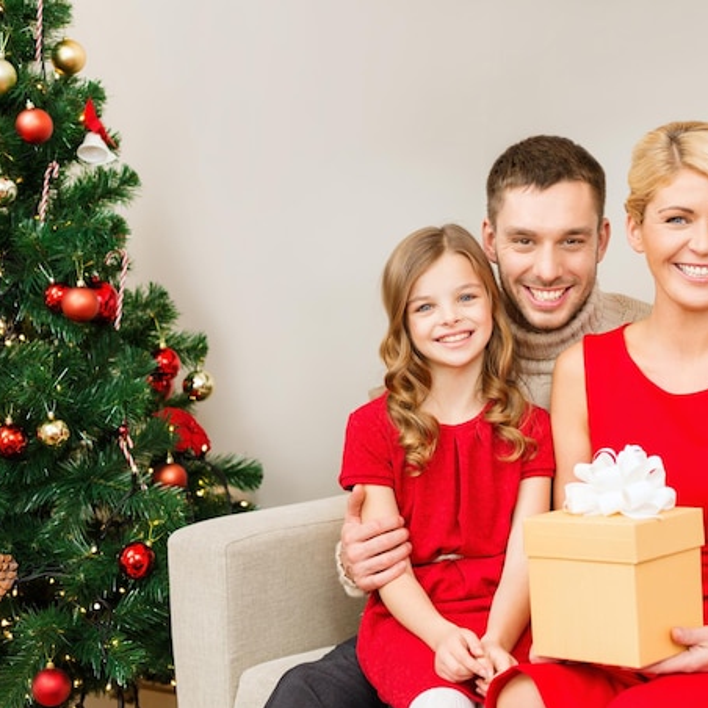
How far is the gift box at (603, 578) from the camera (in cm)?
154.5
